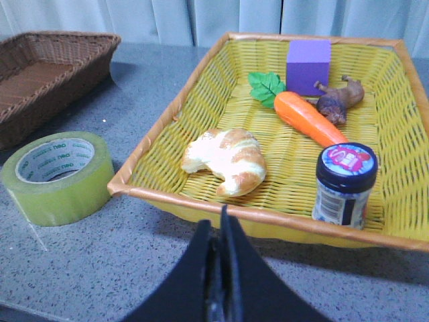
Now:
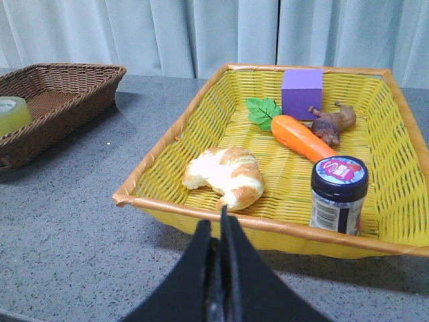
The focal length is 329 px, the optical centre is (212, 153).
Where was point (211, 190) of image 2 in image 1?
[211, 173]
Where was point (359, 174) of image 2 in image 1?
[368, 164]
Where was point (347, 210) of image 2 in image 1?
[353, 201]
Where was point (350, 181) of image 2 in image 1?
[358, 172]
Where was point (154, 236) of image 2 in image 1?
[153, 222]
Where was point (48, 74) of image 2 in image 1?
[39, 43]
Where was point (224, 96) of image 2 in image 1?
[224, 70]
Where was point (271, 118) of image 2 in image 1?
[274, 94]
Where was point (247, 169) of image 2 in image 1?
[248, 153]
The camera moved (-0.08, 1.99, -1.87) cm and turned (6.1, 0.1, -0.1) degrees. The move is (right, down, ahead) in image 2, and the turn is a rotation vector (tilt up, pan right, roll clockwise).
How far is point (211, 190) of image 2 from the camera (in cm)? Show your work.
Same point in image 1: (211, 173)
Lens distortion: small
Without the rotation = (211, 173) rotated by (-6.1, -0.1, 0.1) degrees = (210, 209)
Parallax in y = 209 - 190 = 19 px
Pixels from centre = 209 - 153 = 56 px
Depth = (focal length * move down - pixels from centre * move ahead) / parallax = (329 * 1.99 - 56 * (-1.87)) / 19 = (654.71 - (-104.72)) / 19 = 759.43 / 19 = 40.0 cm
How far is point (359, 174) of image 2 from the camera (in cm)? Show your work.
Same point in image 1: (368, 164)
Lens distortion: small
Without the rotation = (368, 164) rotated by (-6.1, -0.1, 0.1) degrees = (369, 200)
Parallax in y = 200 - 174 = 26 px
Pixels from centre = 200 - 153 = 47 px
Depth = (focal length * move down - pixels from centre * move ahead) / parallax = (329 * 1.99 - 47 * (-1.87)) / 26 = (654.71 - (-87.89)) / 26 = 742.6 / 26 = 28.6 cm
